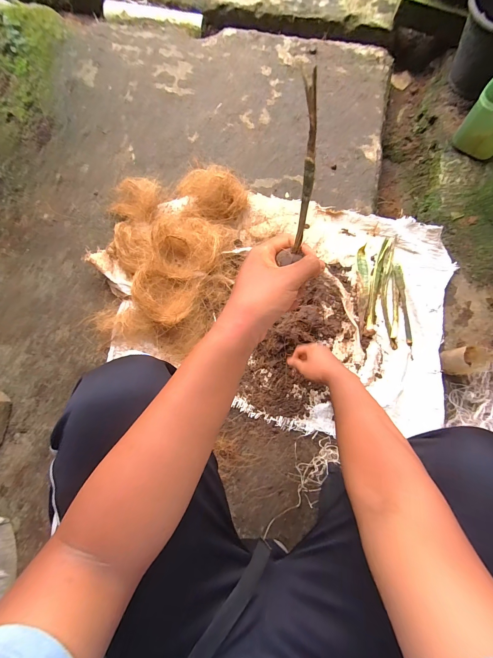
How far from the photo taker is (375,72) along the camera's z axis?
1.00 m

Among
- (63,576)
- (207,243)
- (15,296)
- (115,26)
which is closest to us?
(63,576)

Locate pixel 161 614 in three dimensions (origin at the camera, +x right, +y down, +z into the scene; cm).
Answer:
(-10.0, 33.8, 33.1)

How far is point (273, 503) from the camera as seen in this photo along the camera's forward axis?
685 millimetres

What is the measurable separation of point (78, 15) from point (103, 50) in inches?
13.63

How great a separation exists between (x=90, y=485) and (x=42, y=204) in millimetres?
965

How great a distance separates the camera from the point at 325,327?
2.560 feet

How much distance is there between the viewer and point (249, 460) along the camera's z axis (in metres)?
0.71

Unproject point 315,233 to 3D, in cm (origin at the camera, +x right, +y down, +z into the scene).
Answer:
(21.5, -29.8, 87.2)

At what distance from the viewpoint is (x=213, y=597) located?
355 mm

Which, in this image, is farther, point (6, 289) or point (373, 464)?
point (6, 289)

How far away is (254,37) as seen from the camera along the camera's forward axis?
3.466ft

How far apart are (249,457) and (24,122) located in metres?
1.31

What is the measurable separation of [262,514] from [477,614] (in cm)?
54.6

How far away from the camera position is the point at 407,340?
0.78 meters

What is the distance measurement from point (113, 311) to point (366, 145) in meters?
0.96

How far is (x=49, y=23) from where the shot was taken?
1.08 metres

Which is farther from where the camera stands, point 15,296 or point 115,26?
point 115,26

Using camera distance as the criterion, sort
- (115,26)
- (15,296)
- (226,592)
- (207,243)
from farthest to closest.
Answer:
(115,26) > (15,296) > (207,243) > (226,592)

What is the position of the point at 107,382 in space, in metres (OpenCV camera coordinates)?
(-0.176, 0.067, 0.353)

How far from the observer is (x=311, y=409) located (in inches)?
29.16

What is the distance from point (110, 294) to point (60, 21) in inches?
46.64
